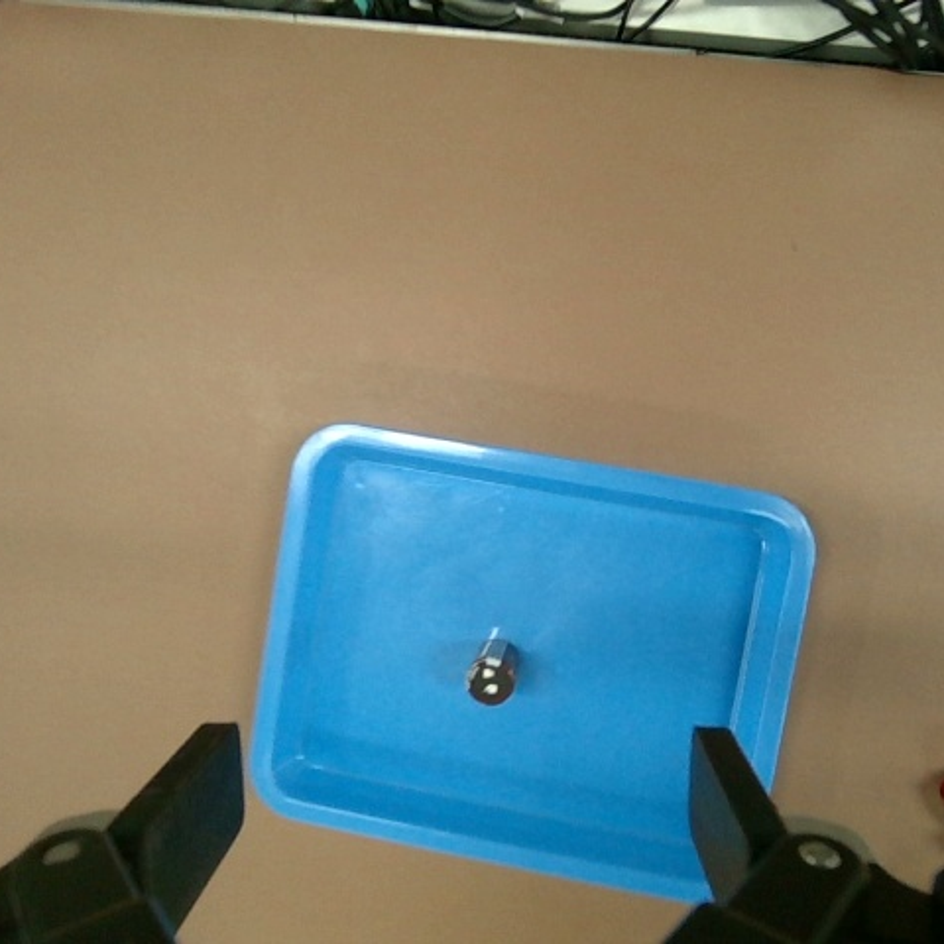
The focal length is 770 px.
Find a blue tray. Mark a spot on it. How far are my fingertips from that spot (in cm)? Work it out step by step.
Where the fingertips would meet: pixel (465, 768), depth ~ 16.4 cm
Blue tray: pixel (646, 590), depth ~ 50.3 cm
Forward = object depth - fingertip depth = 50.3 - 16.4 = 33.9 cm
Right of the fingertips ~ 9.8 cm
Down from the fingertips ~ 1.1 cm
Straight-line distance = sqrt(forward**2 + right**2 + down**2) = sqrt(33.9**2 + 9.8**2 + 1.1**2) = 35.3 cm
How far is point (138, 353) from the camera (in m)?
0.520
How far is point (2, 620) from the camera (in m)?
0.534
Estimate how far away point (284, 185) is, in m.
0.510
